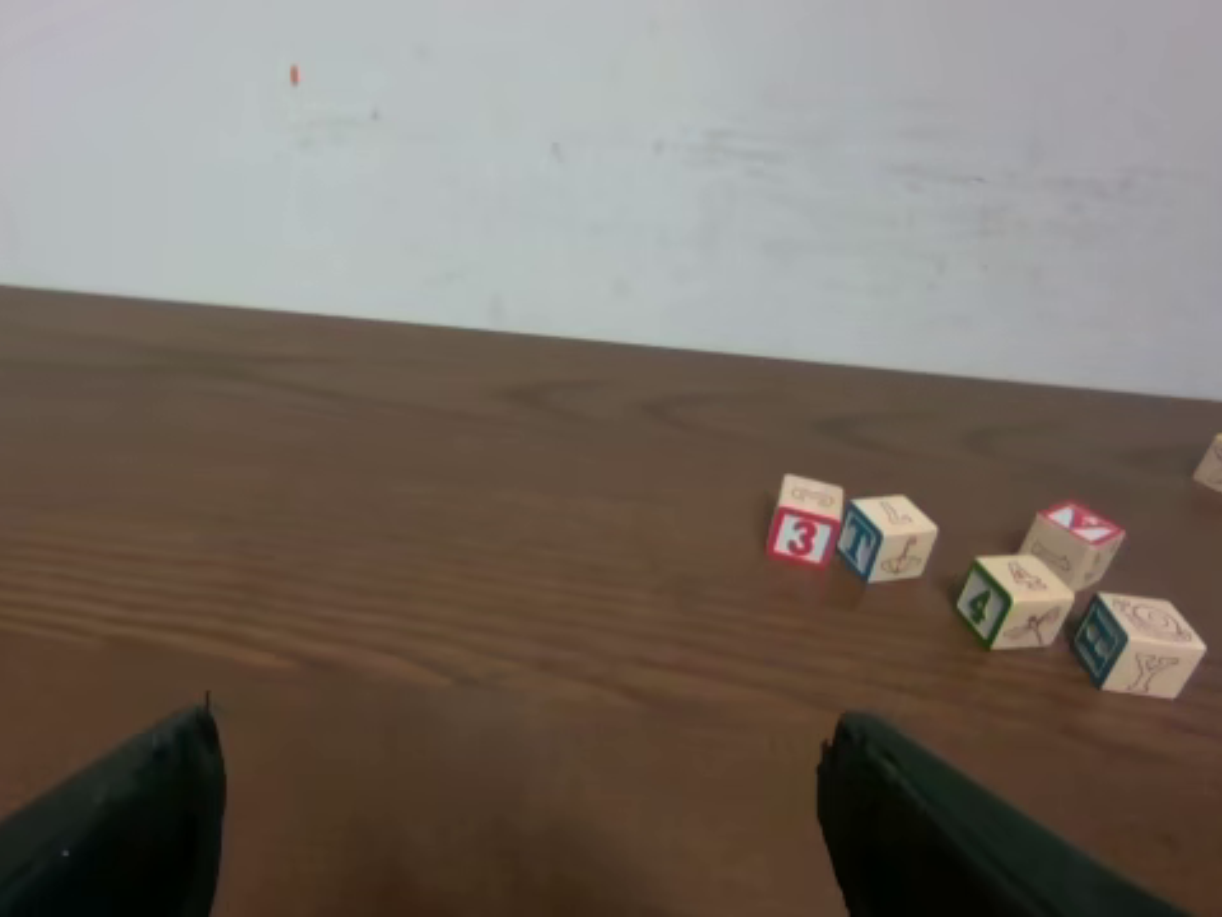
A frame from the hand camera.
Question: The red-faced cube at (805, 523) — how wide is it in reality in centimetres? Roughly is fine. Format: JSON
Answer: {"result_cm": 3}

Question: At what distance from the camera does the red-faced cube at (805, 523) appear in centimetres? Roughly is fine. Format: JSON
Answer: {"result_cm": 39}

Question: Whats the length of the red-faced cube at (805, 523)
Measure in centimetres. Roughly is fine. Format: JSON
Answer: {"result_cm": 4}

